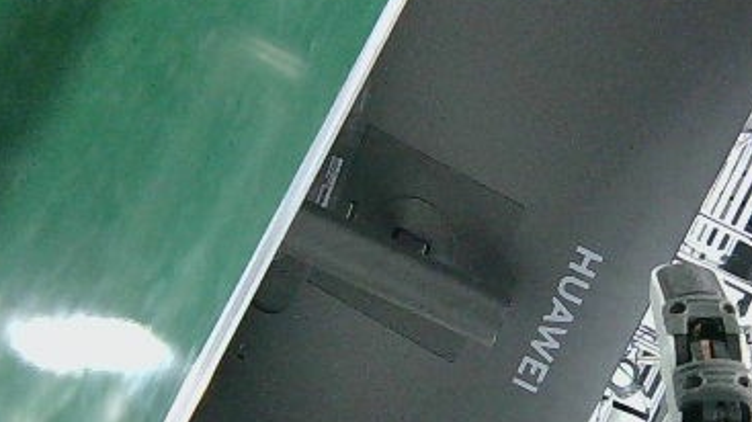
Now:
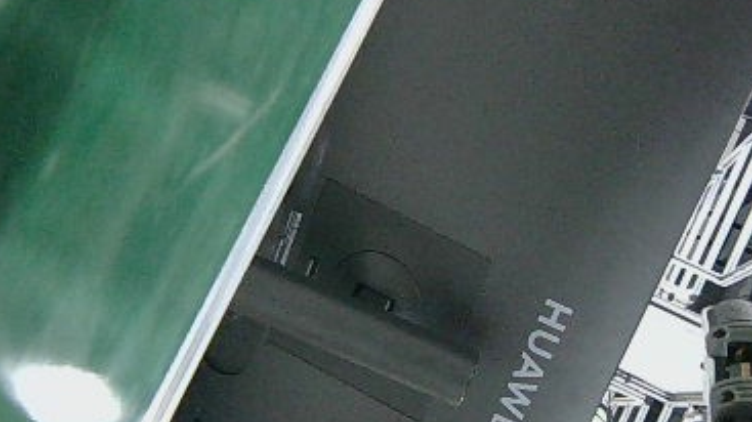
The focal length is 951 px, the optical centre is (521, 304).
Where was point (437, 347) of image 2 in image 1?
[471, 289]
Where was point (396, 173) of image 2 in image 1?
[435, 120]
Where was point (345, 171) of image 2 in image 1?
[387, 119]
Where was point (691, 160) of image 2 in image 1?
[722, 120]
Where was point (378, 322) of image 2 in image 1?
[415, 264]
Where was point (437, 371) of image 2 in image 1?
[471, 312]
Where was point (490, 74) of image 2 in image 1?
[529, 25]
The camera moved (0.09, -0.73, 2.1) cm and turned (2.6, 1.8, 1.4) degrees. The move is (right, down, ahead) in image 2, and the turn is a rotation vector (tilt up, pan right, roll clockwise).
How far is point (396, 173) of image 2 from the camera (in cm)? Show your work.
Same point in image 1: (435, 120)
Lens distortion: small
Without the rotation = (435, 120) rotated by (-2.6, -1.8, -1.4) degrees = (402, 166)
Shift in y = 166 - 173 = -7 px, too small to triangulate
Depth ~ 59.9 cm
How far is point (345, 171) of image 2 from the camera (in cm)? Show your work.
Same point in image 1: (387, 119)
Lens distortion: small
Without the rotation = (387, 119) rotated by (-2.6, -1.8, -1.4) degrees = (354, 166)
Shift in x = 354 - 345 = 9 px, too small to triangulate
Depth ~ 60.6 cm
